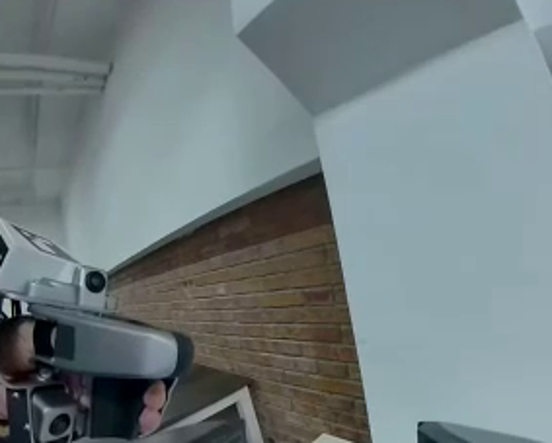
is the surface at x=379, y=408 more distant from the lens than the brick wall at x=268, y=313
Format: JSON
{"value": false}
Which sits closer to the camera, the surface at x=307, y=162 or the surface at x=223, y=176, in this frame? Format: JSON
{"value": "surface at x=307, y=162"}
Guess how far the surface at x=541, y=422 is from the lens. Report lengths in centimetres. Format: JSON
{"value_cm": 26.5}
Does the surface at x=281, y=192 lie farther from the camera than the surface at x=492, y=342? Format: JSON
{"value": true}
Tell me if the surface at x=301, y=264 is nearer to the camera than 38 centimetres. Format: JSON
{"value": false}
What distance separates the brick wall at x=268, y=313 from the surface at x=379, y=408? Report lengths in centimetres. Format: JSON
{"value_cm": 60.4}
